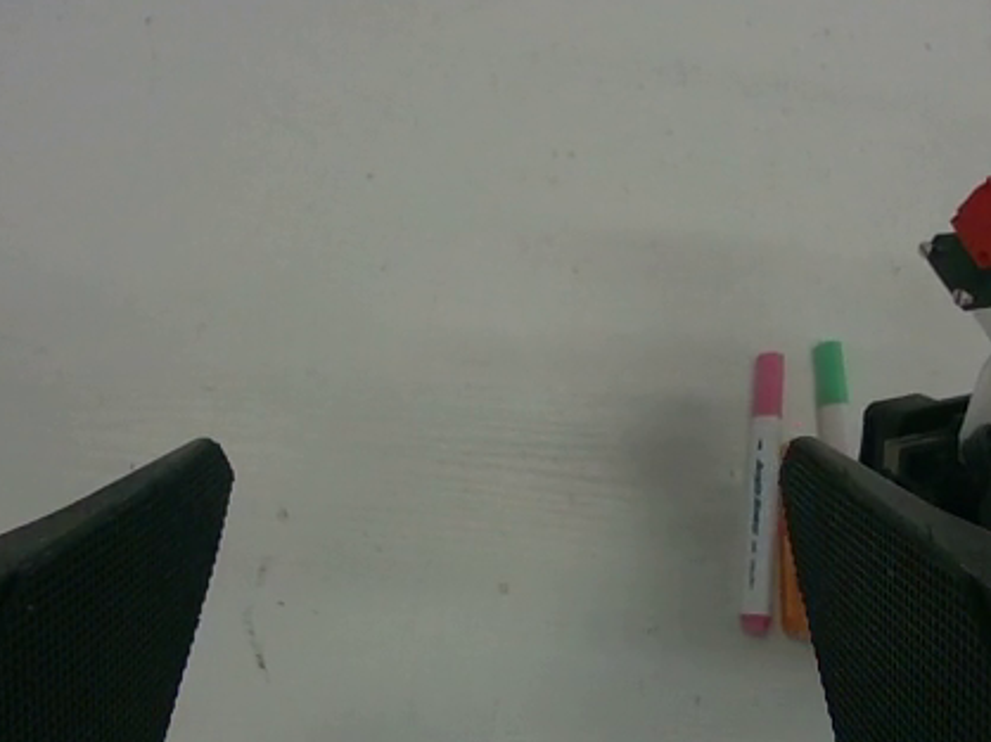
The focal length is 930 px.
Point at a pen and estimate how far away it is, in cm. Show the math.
Location: (764, 439)
Endpoints: (756, 636), (769, 354)
Size in pixels = √((769 − 756)² + (636 − 354)²) = 282 px
Actual size ≈ 12.3 cm
Distance = focal length × actual size ÷ size in pixels = 930 × 12.3 ÷ 282 = 40.6 cm
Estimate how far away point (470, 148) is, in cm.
42.9
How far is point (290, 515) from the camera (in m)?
0.37
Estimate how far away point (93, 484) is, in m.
0.36
